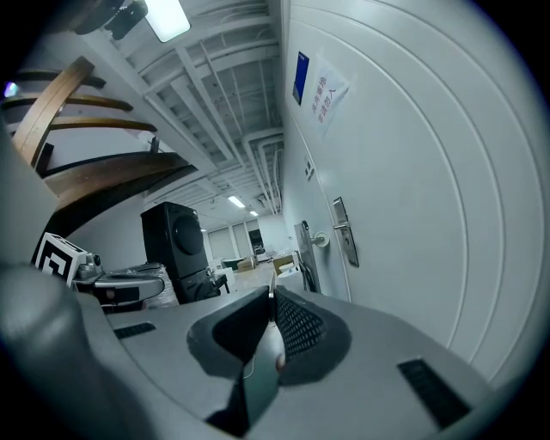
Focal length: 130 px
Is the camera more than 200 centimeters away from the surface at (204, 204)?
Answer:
yes
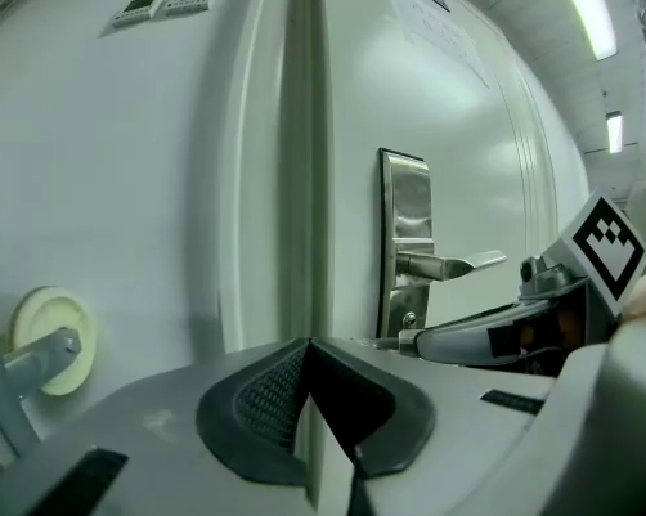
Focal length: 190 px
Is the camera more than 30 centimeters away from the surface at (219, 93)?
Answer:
no
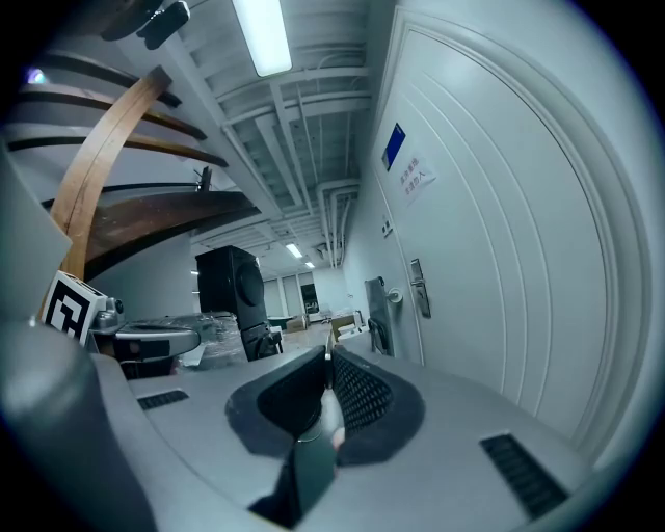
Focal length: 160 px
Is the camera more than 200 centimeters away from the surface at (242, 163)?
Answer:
no
